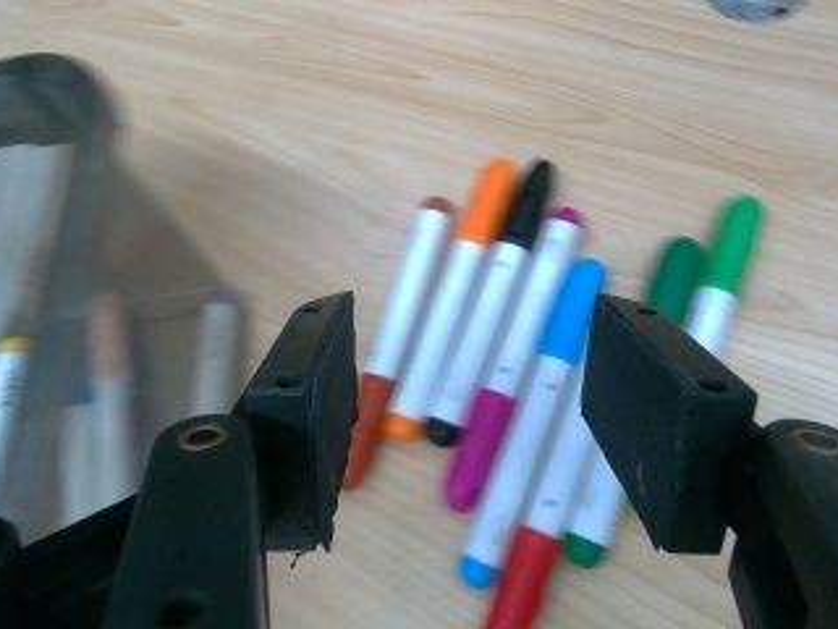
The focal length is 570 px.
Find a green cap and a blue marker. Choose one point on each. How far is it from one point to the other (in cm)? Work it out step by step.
Green cap: at (737, 231), depth ≈ 22.7 cm
Blue marker: at (556, 362), depth ≈ 22.3 cm
Offset across the image ≈ 9.1 cm
Depth offset = 22.7 - 22.3 = 0.4 cm
Total distance = sqrt(offset across the image^2 + depth offset^2) = sqrt(9.1^2 + 0.4^2) = 9.1 cm
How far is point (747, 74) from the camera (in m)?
0.27
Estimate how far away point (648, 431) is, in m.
0.08
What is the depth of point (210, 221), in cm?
30.1
